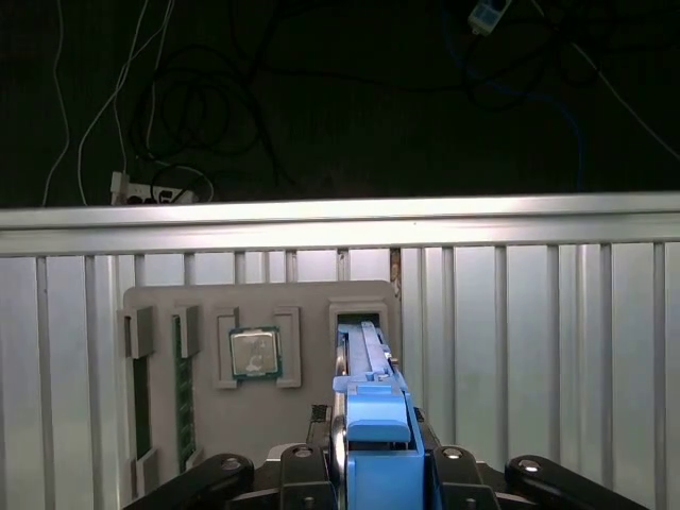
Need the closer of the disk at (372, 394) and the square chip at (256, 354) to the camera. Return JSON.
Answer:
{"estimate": "disk"}
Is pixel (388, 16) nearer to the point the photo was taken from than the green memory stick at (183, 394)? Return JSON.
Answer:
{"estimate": false}
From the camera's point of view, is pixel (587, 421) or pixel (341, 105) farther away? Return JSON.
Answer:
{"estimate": "pixel (341, 105)"}
